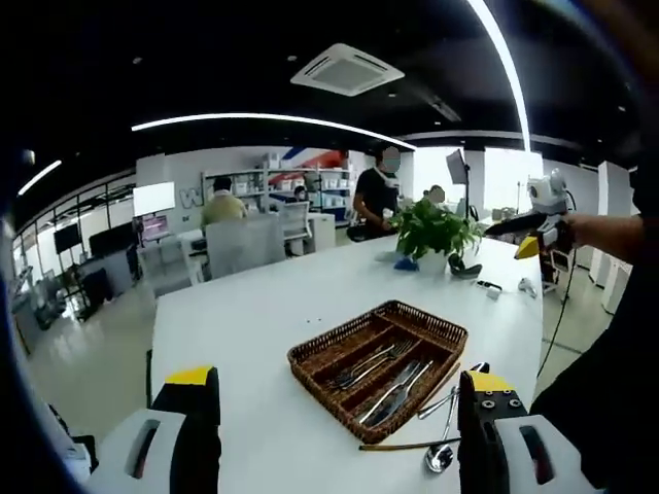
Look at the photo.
Q1. What's the depth of the brown wicker tray located at <432, 322> in this frame?
[1] 0.3 m [2] 0.5 m
A1. 2

Q2. What is the Euclidean distance between the brown wicker tray located at <432, 322> and the potted green plant located at <432, 230>?
[1] 0.8 m [2] 0.4 m
A2. 2

Q3. So how far is the thin brown stick located at <396, 448> from pixel <308, 156>?
[1] 5.6 m [2] 0.9 m [3] 3.0 m [4] 1.6 m
A3. 1

Q4. Compute the norm of the vector from pixel <268, 172> to pixel <320, 278>.
[1] 2.5 m [2] 7.4 m [3] 4.4 m [4] 12.7 m
A4. 3

Q5. Is the potted green plant located at <432, 230> more in the foreground than pixel <314, 135>?
[1] Yes [2] No
A5. 1

